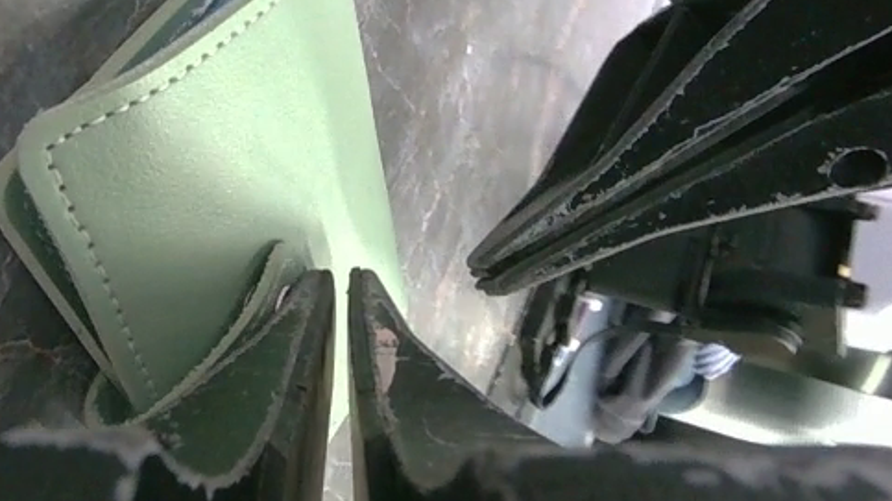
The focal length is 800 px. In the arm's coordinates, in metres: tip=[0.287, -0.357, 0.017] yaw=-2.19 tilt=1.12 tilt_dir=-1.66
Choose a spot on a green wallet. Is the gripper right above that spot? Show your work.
Green wallet: pixel (187, 187)
Spot straight below the gripper: (250, 257)
Offset right in the image ~ -0.033 m
Offset up in the image ~ 0.031 m
Image right, in the arm's axes = (cos(yaw), sin(yaw)) = (cos(-2.19), sin(-2.19)) = (-0.580, -0.814)
Image up, in the arm's axes = (-sin(yaw), cos(yaw)) = (0.814, -0.580)
Move = offset right * image right + offset up * image up = -0.033 * (-0.580, -0.814) + 0.031 * (0.814, -0.580) = (0.044, 0.009) m
Goal = tip + move = (0.287, -0.357) + (0.044, 0.009) = (0.331, -0.348) m
Length of the move = sqrt(0.044**2 + 0.009**2) = 0.045 m
Lined up (within 0.02 m)? 0.045 >= 0.02, so no
